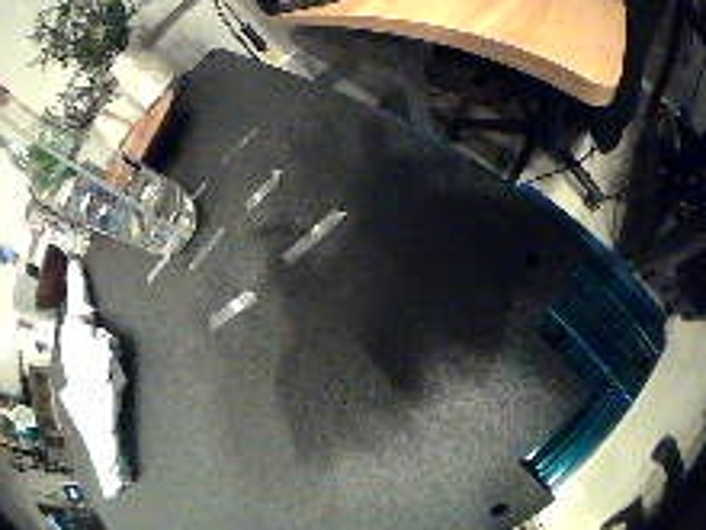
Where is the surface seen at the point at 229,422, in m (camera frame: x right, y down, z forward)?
(-0.079, 0.111, 0.137)

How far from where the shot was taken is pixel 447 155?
127mm

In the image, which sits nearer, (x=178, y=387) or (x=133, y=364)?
(x=178, y=387)

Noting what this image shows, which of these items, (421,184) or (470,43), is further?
(470,43)

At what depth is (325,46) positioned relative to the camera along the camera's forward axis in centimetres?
59.0

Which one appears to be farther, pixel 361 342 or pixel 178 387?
pixel 178 387

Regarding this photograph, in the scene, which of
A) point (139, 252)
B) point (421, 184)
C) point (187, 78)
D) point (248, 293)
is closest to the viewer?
point (421, 184)

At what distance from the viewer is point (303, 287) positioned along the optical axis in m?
0.141

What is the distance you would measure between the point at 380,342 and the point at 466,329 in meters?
0.042

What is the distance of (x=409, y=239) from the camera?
0.410ft

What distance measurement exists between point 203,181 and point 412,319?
0.233m

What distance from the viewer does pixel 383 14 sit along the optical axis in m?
0.197

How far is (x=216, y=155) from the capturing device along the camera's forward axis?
0.696 feet

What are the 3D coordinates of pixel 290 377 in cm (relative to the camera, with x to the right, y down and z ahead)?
(-3.4, 6.5, 13.1)

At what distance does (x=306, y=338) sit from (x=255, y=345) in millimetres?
38

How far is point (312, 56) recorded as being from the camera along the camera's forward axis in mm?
596

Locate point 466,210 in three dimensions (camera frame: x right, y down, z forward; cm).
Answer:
(6.0, -2.7, 11.8)

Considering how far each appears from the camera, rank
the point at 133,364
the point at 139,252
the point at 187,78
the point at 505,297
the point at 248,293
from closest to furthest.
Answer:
the point at 505,297 < the point at 248,293 < the point at 133,364 < the point at 139,252 < the point at 187,78

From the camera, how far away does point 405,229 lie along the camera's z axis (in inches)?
4.99

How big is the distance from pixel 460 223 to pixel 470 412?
92 millimetres

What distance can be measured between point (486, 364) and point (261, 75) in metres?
0.359

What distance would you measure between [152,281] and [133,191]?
0.114 meters

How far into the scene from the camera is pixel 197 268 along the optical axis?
17.9cm
